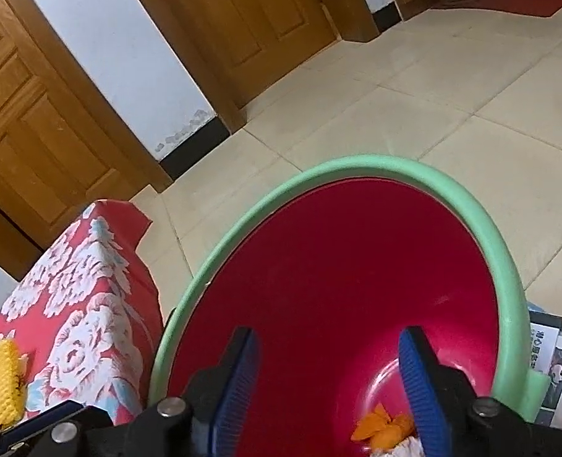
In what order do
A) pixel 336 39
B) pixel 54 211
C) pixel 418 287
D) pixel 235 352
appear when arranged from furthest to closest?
pixel 336 39 → pixel 54 211 → pixel 418 287 → pixel 235 352

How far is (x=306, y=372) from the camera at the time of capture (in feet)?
1.169

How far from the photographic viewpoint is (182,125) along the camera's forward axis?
1.693 meters

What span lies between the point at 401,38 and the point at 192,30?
1.048 meters

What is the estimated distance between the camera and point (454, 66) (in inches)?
50.58

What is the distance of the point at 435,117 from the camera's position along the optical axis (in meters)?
1.133

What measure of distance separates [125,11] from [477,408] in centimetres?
173.7

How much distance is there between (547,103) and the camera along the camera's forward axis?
908mm

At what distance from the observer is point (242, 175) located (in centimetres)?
147.5

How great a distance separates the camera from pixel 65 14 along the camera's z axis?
1217 mm

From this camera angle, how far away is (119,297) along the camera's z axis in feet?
0.963

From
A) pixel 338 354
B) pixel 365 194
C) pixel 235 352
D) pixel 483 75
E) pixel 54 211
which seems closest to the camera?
pixel 235 352

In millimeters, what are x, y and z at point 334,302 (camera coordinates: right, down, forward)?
(48, 68, 342)

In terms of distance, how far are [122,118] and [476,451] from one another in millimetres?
1755

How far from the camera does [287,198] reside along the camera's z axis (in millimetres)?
282

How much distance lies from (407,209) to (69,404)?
0.233 m

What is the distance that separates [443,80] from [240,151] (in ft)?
2.925

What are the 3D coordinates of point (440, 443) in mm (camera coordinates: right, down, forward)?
(35, 49, 70)

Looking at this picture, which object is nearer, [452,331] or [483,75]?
[452,331]

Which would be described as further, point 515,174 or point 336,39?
point 336,39

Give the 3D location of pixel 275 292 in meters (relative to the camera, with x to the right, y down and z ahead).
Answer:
(-0.005, 0.054, 0.322)

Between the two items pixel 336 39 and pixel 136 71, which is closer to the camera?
pixel 136 71

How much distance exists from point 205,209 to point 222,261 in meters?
1.180
